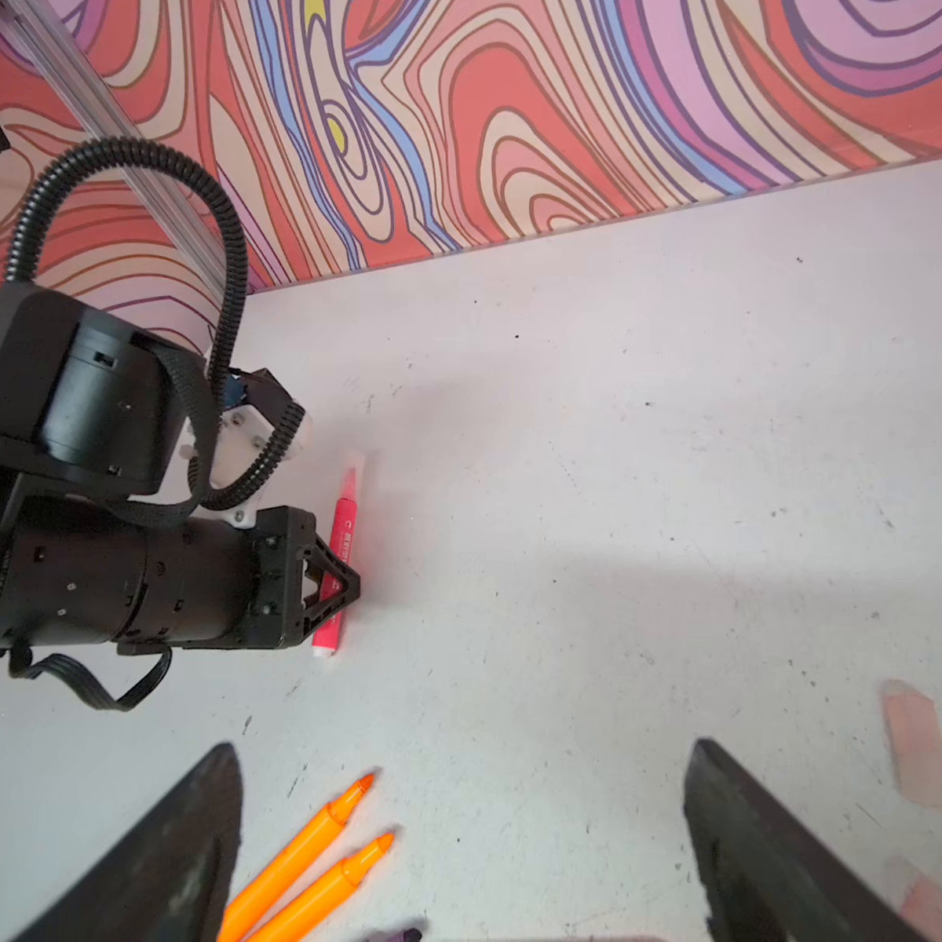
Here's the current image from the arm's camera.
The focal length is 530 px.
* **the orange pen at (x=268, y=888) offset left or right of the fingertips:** 0.10 m left.
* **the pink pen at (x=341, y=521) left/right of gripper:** Left.
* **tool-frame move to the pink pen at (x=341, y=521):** 0.09 m left, 0.13 m down, 0.28 m forward.
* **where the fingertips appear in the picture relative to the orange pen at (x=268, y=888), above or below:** Above.
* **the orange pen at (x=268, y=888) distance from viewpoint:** 0.27 m.
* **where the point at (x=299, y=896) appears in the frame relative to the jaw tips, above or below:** Below.
